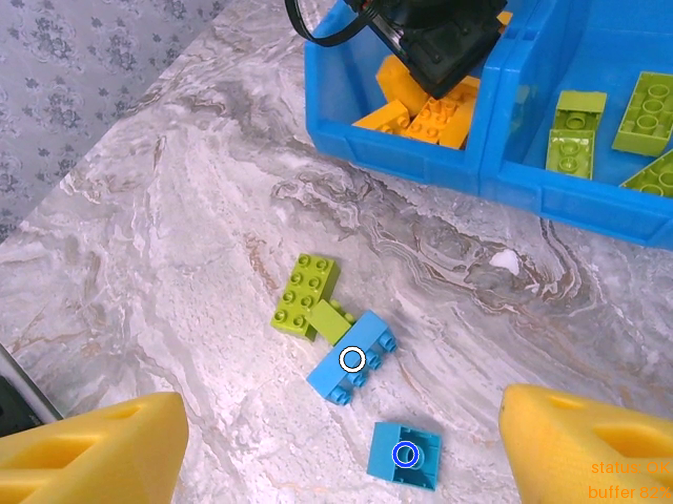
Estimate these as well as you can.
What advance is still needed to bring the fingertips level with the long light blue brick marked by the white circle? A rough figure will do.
6 inches

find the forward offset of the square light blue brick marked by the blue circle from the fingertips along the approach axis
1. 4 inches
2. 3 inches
1

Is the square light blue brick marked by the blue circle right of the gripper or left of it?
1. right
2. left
1

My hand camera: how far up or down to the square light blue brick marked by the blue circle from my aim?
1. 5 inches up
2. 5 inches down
2

